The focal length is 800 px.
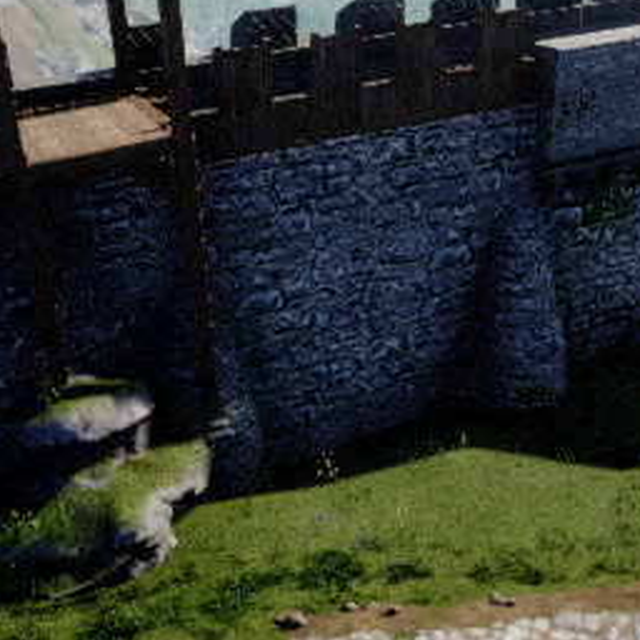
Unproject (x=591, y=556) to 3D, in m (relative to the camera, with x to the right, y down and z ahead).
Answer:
(4.77, 4.22, 15.06)

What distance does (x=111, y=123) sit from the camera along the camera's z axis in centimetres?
1534

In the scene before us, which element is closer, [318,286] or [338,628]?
[338,628]

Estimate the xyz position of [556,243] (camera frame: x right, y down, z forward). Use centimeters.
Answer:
(592, -198, 2124)

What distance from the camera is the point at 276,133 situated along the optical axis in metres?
16.2

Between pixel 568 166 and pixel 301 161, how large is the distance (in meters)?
6.97

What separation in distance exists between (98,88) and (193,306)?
231 inches

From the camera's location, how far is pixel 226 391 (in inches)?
674

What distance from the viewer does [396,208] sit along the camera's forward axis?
18.4 meters

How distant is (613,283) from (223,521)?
510 inches

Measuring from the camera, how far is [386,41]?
20433 mm

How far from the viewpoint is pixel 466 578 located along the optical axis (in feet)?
47.8

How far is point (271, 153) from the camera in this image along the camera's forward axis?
53.7 ft

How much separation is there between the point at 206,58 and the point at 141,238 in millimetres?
5587

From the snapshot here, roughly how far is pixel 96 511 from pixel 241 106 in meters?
8.27

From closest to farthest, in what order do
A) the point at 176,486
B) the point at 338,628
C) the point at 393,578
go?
the point at 338,628
the point at 393,578
the point at 176,486

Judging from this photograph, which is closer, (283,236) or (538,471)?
(283,236)

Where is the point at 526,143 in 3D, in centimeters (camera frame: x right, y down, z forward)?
(473, -417, 1937)

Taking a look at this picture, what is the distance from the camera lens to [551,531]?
16.1m

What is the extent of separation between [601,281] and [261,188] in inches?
423

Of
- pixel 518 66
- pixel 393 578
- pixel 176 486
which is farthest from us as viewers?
pixel 518 66

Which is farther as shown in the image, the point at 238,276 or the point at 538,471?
the point at 538,471

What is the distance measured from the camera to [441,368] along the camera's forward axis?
69.8 feet
